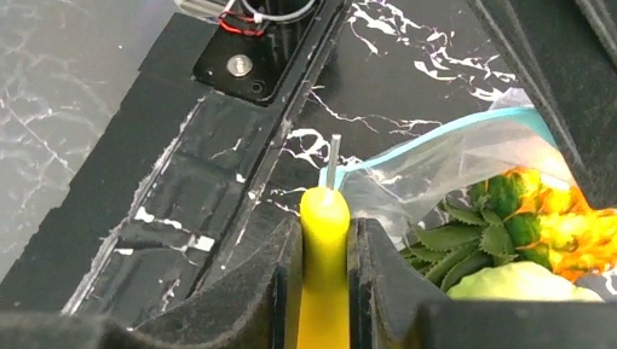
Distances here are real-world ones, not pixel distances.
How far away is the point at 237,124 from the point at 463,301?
385 millimetres

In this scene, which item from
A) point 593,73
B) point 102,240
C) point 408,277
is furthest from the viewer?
point 102,240

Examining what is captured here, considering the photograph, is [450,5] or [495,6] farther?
[450,5]

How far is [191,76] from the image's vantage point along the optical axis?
1.407 ft

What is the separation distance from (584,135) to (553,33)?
0.028m

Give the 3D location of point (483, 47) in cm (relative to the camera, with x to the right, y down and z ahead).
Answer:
(14.8, -10.7, 42.9)

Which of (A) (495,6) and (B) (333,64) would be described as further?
(B) (333,64)

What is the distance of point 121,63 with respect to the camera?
17.20 inches

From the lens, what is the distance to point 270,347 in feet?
0.258

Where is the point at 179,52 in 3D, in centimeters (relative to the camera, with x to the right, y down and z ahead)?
(-10.4, -10.0, 43.8)

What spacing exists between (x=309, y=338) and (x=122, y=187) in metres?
0.284

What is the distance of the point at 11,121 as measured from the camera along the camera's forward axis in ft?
1.383

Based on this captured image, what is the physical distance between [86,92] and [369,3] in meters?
0.244

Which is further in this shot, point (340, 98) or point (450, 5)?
point (450, 5)

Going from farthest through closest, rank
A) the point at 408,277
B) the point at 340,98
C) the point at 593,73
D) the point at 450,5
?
the point at 450,5 → the point at 340,98 → the point at 593,73 → the point at 408,277

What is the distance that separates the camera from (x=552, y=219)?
0.921 ft

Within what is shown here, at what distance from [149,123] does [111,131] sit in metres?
0.028

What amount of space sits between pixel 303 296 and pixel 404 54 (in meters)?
0.327

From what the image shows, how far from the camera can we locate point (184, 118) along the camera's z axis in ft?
1.357

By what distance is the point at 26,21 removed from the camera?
0.460 metres

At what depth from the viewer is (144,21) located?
45.3 centimetres

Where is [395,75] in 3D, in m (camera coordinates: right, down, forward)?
(0.071, -0.081, 0.423)

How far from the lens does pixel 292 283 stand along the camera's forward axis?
0.108 meters
